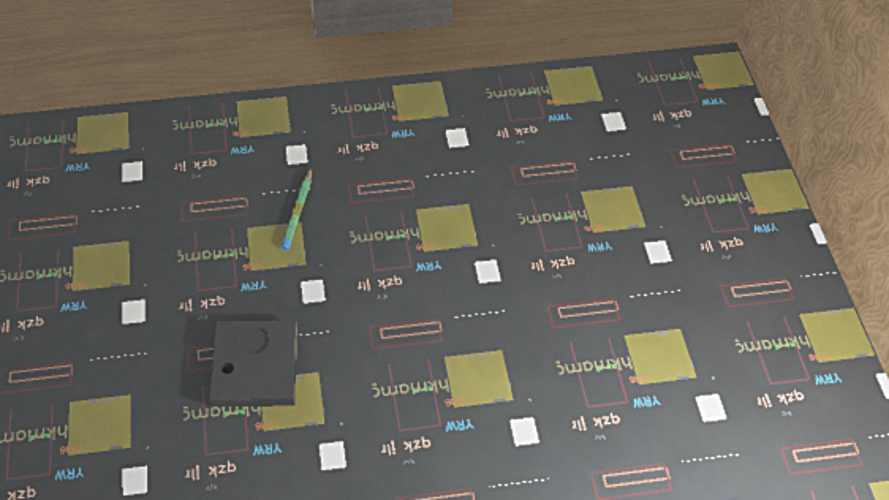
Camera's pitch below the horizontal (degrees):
55 deg
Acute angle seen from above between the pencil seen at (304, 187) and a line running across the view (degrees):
79 deg
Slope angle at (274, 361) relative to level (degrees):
0 deg
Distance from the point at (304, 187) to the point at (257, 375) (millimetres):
260 mm
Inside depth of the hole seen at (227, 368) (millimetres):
14 mm
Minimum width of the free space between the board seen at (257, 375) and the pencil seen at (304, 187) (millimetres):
103 mm
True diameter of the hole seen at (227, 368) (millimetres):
14 mm
